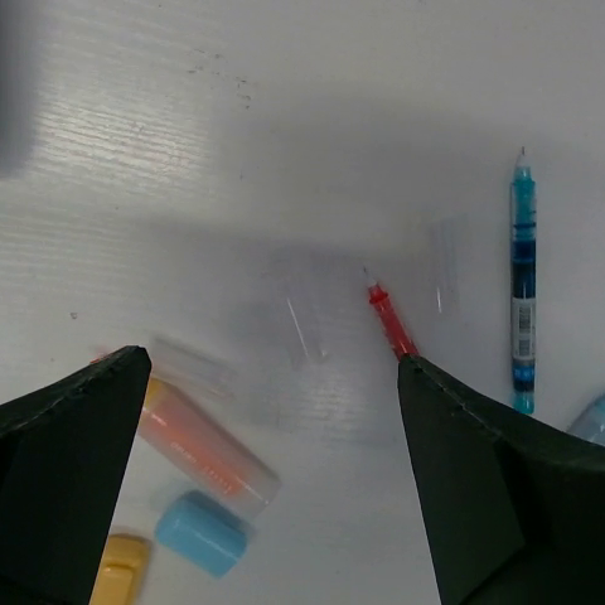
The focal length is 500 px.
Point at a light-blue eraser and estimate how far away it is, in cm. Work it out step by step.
Location: (195, 528)
Edge pixels: (167, 510), (241, 556)
Apparent size = sqrt((241 - 167)**2 + (556 - 510)**2) = 87 px
Real size ~ 4.2 cm
Distance = focal length * real size / apparent size = 500 * 4.2 / 87 = 24.1 cm
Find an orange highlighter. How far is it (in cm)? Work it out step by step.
Location: (173, 425)
Edge pixels: (183, 471), (221, 427)
Apparent size = sqrt((221 - 183)**2 + (471 - 427)**2) = 58 px
Real size ~ 2.5 cm
Distance = focal length * real size / apparent size = 500 * 2.5 / 58 = 21.6 cm
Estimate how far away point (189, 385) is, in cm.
22.0
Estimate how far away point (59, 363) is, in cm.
21.1
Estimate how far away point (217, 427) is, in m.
0.227
